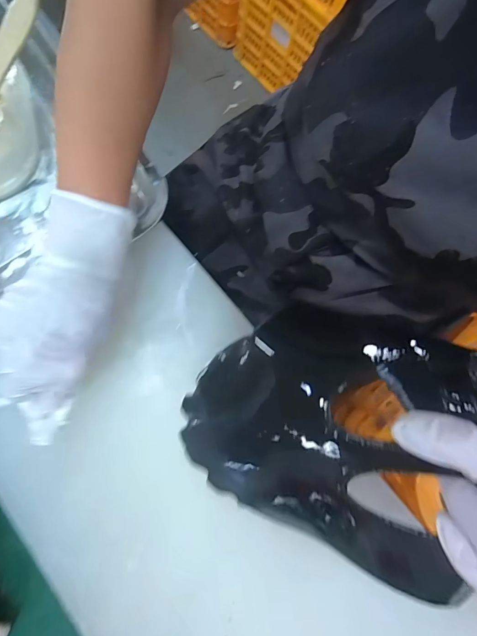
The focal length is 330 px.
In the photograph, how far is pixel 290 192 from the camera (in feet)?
1.12

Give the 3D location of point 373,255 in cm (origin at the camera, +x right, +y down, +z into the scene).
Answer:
(12.2, -6.3, 32.5)

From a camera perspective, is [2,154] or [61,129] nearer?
[61,129]

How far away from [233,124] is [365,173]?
0.887 feet

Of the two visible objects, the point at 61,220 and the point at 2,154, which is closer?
the point at 61,220

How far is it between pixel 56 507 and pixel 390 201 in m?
0.34

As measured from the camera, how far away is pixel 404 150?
7.97 inches

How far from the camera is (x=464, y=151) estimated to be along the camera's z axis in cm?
18.2

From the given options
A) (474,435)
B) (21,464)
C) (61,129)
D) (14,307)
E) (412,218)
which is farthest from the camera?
(21,464)

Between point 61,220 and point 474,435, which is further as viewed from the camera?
point 61,220

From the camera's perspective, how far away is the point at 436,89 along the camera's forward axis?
0.551 feet

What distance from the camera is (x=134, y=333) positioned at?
0.29 m

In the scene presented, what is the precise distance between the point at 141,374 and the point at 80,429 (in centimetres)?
6.7

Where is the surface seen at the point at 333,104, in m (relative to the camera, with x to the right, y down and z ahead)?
(0.064, -0.149, 0.219)

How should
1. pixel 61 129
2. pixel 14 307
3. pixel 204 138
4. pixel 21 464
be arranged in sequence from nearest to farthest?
pixel 61 129, pixel 14 307, pixel 21 464, pixel 204 138

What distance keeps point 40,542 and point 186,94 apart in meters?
1.31

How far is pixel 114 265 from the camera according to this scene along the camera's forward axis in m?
0.23

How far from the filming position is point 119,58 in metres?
0.18

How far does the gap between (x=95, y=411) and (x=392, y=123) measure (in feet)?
1.00

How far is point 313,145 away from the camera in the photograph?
259 millimetres

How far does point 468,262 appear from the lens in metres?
0.23

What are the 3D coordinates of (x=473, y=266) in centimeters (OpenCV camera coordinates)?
(14.5, -3.7, 23.0)

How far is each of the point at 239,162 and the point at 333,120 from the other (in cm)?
21.1
